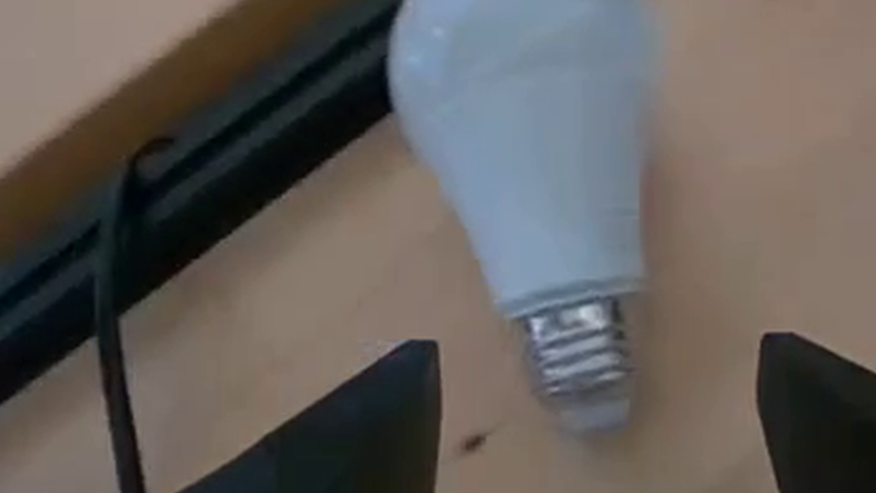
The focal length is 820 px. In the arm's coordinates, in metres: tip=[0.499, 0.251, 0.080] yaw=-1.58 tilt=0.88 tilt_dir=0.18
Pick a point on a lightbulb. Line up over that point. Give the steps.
Lightbulb: at (527, 36)
Spot straight below the gripper: (646, 484)
Error right in the image ≈ -0.013 m
Error up in the image ≈ 0.077 m
Image right, in the arm's axes = (cos(yaw), sin(yaw)) = (cos(-1.58), sin(-1.58)) = (-0.009, -1.000)
Image up, in the arm's axes = (-sin(yaw), cos(yaw)) = (1.000, -0.009)
Move = error right * image right + error up * image up = -0.013 * (-0.009, -1.000) + 0.077 * (1.000, -0.009) = (0.077, 0.012) m
Goal = tip + move = (0.499, 0.251) + (0.077, 0.012) = (0.576, 0.263) m
Distance to move = sqrt(0.077^2 + 0.012^2) = 0.078 m
Already lined up (within 0.02 m)? 0.078 >= 0.02, so no
